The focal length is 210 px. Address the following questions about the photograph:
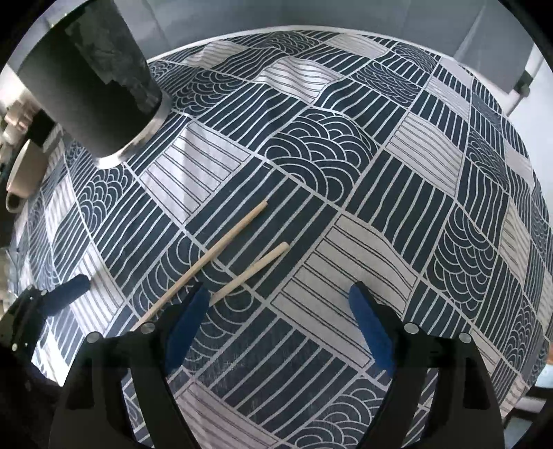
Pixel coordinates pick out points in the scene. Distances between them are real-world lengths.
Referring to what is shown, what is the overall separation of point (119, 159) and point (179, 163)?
0.269 feet

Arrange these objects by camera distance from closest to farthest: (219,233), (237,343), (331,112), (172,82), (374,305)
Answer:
(374,305)
(237,343)
(219,233)
(331,112)
(172,82)

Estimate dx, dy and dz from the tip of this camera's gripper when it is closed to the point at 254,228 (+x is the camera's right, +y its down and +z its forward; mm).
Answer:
(-15, -37, 4)

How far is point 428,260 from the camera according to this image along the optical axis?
11.8 centimetres

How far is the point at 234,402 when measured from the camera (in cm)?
10.1

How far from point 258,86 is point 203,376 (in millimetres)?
248

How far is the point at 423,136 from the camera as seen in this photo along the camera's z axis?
0.15m

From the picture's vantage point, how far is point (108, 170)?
165mm

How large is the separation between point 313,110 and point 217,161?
9.2cm

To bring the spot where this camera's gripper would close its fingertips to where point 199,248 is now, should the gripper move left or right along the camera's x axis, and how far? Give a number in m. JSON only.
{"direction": "left", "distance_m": 0.051}

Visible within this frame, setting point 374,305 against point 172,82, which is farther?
point 172,82

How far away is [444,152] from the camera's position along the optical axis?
0.14m

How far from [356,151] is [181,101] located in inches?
7.22

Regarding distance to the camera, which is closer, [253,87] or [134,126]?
[134,126]

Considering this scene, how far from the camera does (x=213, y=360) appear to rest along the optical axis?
0.364 feet

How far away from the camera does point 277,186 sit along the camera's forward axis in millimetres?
141

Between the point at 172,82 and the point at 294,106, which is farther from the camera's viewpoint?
the point at 172,82

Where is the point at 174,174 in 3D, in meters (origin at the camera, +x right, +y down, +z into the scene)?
(-0.080, -0.044, 0.151)

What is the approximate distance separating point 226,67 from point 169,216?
192mm

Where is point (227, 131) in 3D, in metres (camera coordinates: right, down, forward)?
(-0.039, -0.082, 0.160)

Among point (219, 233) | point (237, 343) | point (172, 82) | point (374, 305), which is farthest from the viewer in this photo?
point (172, 82)

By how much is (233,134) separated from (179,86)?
0.424ft

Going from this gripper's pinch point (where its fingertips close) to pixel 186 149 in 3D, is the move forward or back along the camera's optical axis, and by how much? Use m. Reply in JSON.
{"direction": "forward", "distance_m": 0.029}

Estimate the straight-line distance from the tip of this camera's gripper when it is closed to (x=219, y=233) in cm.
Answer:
5.1

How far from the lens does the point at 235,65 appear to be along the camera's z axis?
0.19 m

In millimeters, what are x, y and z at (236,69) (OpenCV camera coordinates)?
(-45, -185, 191)

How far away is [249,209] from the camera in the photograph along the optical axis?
13.8 cm
